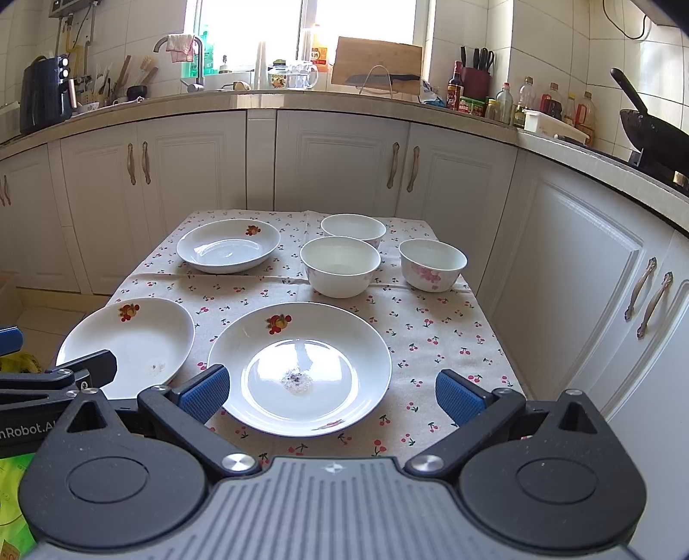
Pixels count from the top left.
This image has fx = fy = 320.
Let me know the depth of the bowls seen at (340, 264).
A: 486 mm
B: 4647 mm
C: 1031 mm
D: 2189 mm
A: 486 mm
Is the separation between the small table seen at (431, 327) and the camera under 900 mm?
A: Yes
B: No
A: Yes
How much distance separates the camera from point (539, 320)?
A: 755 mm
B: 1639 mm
A: 755 mm
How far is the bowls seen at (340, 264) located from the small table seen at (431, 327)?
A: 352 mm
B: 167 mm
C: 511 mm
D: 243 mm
B: 167 mm
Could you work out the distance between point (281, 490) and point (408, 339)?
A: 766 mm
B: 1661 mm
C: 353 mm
C: 353 mm
